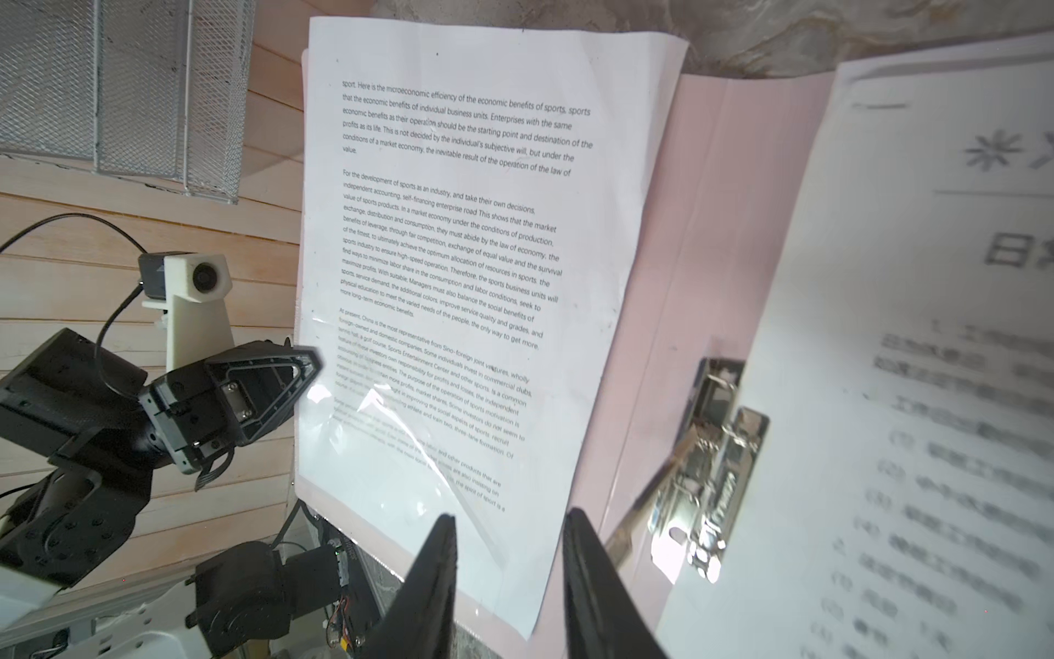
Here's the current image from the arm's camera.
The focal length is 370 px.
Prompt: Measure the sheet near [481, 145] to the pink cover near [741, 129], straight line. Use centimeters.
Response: 11.9 centimeters

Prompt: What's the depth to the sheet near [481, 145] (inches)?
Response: 7.6 inches

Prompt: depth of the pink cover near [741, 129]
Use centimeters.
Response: 15.3 centimeters

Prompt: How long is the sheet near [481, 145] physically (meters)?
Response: 0.299 meters

